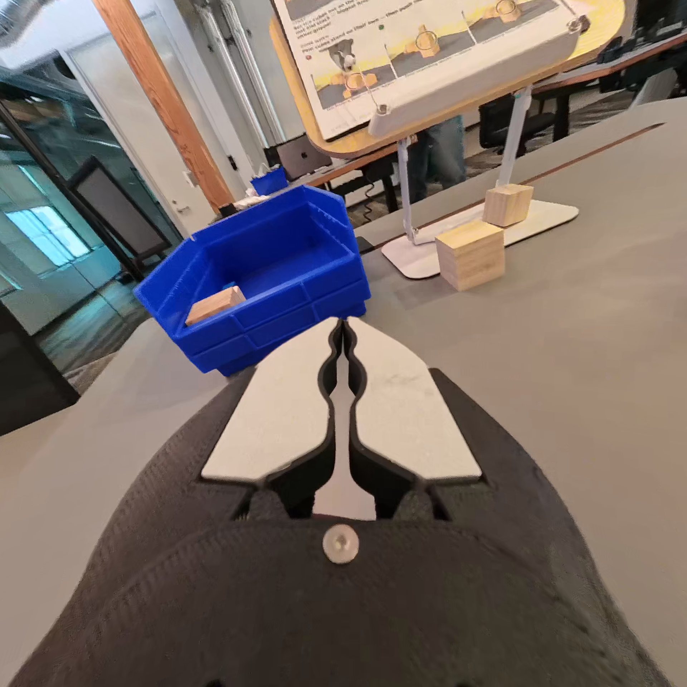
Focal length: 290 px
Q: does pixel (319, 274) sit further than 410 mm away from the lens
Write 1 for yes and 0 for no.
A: 0
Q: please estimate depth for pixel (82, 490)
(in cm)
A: 27.4 cm
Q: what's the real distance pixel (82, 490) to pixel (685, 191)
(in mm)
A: 691 mm
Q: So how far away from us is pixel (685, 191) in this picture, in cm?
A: 31.3 cm
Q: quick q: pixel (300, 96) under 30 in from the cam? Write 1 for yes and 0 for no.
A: 1
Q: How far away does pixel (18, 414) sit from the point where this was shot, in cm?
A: 72.5 cm
